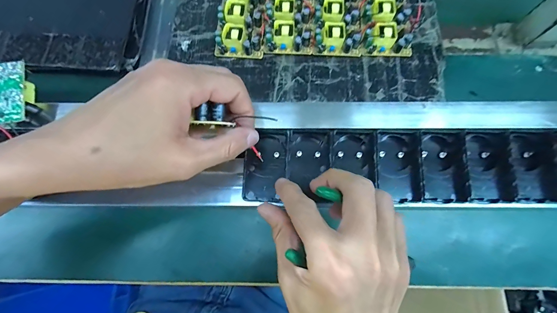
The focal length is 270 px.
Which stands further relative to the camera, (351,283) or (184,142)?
(184,142)

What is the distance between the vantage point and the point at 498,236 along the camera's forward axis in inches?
12.52

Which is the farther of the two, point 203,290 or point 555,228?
point 203,290

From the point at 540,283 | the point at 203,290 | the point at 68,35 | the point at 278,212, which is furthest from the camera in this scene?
the point at 203,290

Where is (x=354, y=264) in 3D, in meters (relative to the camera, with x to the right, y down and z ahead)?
(0.047, 0.067, 0.167)

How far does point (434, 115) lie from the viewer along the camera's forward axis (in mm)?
278

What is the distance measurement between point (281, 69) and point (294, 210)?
21.9 cm

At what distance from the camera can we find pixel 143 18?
38.0 centimetres

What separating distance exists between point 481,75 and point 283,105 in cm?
28.2

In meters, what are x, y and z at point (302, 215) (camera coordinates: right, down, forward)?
(0.017, 0.042, 0.195)

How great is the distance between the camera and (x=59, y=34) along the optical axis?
0.357 m

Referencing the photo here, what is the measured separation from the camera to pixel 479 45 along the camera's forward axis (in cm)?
37.3

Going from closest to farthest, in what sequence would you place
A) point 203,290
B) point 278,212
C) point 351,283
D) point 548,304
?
point 351,283 < point 278,212 < point 203,290 < point 548,304

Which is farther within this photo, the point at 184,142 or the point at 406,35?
the point at 406,35

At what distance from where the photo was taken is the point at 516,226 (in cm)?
32.0

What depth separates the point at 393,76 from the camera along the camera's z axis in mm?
347

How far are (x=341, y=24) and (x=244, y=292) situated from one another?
40.1 cm

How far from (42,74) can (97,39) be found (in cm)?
8.5

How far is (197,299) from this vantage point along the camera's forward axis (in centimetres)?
43.0

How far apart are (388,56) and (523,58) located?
18.9cm

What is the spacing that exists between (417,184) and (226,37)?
28.6cm

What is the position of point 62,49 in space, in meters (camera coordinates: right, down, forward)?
(-0.283, -0.139, 0.354)

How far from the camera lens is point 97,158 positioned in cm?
16.0
